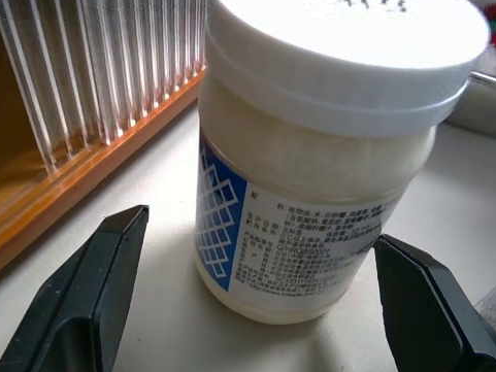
Operator: Next: depth of point [222, 342] minus depth of the bottle @ [320, 140]. Use cm. Roughly is fine. Just the number.
Robot: 4
Operator: Next: depth of point [338, 217] minus depth of point [391, 76]. Use cm. Roughly is fine. Just the number.
Robot: 2
Operator: Next: depth of point [181, 160] minus depth of point [483, 40]. Use cm. Roughly is fine. Just the number.
Robot: 11
Operator: Measure the straight-line distance from the bottle @ [320, 140] to point [265, 123]. Use cm. Roughly is fine. Just the number.
Robot: 1
Operator: Tell me the distance between point [483, 40] and point [47, 349]. Use cm. Roughly is fine. Just the number.
Robot: 9
Operator: How far off is point [47, 349] from whoever took this picture? Use cm. Roughly is fine. Just the number.
Robot: 6
Operator: Does point [265, 123] fall at a range of less than 10cm from the camera? Yes or no?
Robot: Yes
Operator: dist point [181, 160] to point [222, 342]? Use cm. Roughly is fine. Just the number.
Robot: 9
